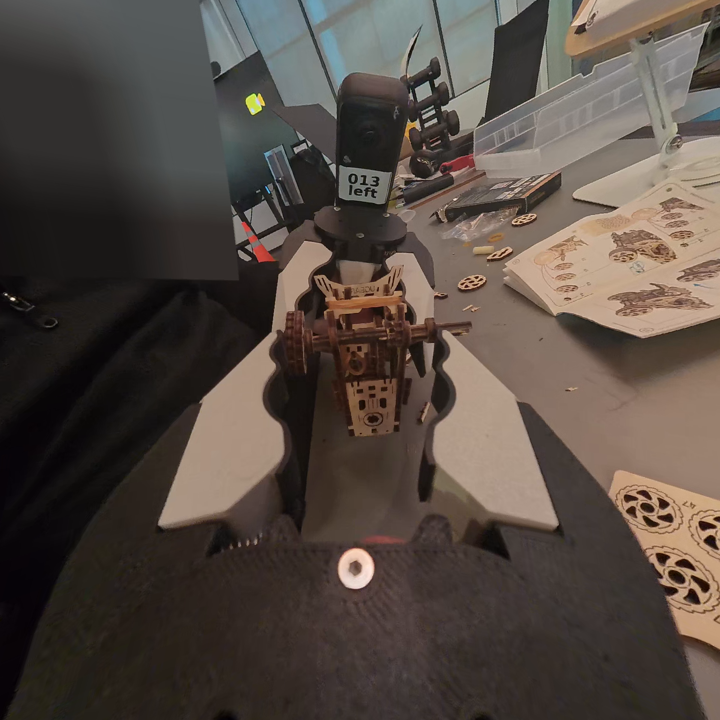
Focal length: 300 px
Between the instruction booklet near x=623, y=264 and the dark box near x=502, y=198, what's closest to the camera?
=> The instruction booklet
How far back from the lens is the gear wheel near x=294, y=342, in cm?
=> 14 centimetres
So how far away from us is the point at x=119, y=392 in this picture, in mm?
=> 210 millimetres
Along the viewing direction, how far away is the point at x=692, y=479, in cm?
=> 14 centimetres
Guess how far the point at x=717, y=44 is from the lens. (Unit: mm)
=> 3389 millimetres
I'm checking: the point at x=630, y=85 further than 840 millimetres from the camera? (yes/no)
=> No
